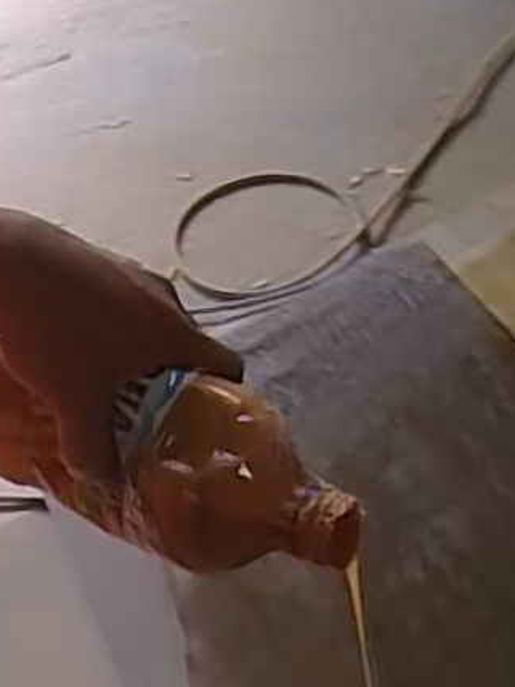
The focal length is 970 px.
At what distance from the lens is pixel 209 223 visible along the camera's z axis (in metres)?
2.006

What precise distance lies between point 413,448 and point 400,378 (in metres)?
0.075

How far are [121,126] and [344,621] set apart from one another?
155.0cm

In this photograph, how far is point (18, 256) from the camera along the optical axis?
0.401 m

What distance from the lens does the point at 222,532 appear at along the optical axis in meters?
0.417

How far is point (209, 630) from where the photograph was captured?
31.42 inches

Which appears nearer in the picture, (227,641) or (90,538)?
(227,641)

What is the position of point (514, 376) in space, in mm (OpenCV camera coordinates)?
(231, 29, 899)

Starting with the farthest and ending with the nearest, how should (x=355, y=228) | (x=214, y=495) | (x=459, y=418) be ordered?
(x=355, y=228), (x=459, y=418), (x=214, y=495)

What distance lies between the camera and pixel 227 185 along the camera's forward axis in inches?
78.92

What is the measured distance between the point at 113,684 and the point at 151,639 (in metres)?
0.077

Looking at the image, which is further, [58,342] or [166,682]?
[166,682]

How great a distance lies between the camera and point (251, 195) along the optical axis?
6.522ft

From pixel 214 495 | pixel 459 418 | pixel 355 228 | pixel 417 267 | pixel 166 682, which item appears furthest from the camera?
pixel 355 228

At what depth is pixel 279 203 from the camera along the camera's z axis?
6.478ft

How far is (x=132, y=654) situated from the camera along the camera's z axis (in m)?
1.340

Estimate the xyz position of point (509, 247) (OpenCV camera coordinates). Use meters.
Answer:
(0.273, -0.105, 1.076)

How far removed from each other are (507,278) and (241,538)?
72.7cm

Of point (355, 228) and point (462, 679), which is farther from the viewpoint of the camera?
point (355, 228)

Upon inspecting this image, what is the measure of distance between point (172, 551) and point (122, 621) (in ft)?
3.196

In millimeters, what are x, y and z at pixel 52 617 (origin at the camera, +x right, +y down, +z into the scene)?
(-289, 383, 1376)

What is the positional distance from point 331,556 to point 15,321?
0.549 feet

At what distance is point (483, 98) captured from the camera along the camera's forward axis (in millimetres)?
2099
